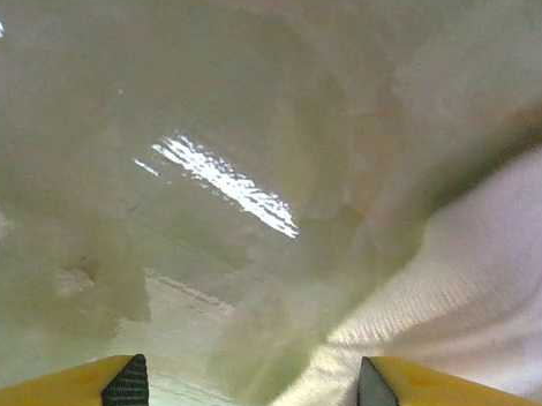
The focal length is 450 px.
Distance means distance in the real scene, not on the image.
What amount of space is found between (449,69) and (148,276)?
5.8cm

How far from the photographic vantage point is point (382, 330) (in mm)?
102

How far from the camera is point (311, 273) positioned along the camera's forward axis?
3.45 inches

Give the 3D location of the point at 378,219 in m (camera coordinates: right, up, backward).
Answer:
(0.019, -0.003, -0.080)

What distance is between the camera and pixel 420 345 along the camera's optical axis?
0.354 ft

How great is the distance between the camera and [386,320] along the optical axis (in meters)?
0.100

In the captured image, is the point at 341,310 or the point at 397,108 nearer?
the point at 397,108

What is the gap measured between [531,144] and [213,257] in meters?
0.055

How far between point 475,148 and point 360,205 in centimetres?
2.0

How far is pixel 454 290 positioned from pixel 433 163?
0.034m

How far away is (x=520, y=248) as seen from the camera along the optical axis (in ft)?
0.300

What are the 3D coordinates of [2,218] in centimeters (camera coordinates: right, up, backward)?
(-4.1, -0.2, -6.6)

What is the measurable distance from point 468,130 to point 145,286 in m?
0.060

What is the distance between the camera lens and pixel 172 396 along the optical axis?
0.368 ft

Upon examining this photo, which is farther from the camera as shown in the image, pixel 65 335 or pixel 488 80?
pixel 65 335

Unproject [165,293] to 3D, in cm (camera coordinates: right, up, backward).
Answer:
(-2.0, -1.7, -8.4)

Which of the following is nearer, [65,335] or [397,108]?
[397,108]

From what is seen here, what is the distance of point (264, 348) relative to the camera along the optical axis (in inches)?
4.08

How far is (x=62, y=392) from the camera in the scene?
7.0 cm

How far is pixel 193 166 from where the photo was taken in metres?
0.066

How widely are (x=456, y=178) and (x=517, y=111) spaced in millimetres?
14
